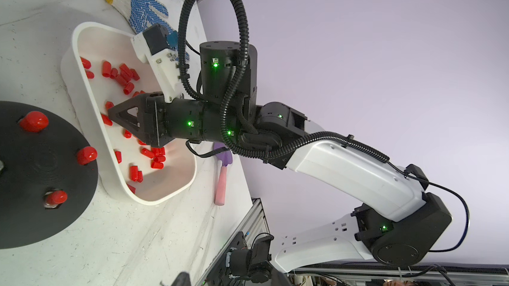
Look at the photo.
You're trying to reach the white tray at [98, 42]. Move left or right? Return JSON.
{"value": "left"}
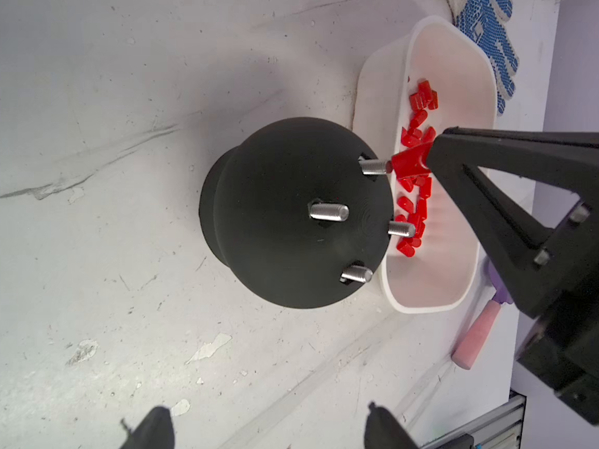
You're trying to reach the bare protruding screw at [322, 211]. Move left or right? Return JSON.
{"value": "right"}
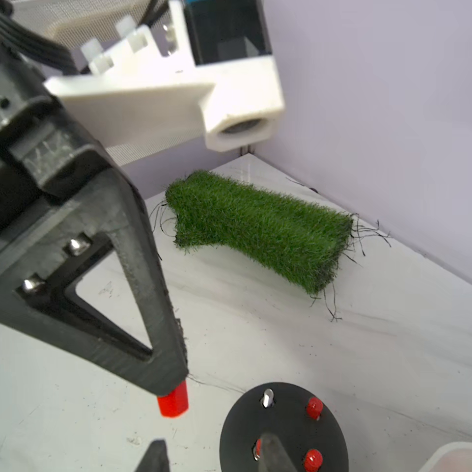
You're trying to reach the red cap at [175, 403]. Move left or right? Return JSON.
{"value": "left"}
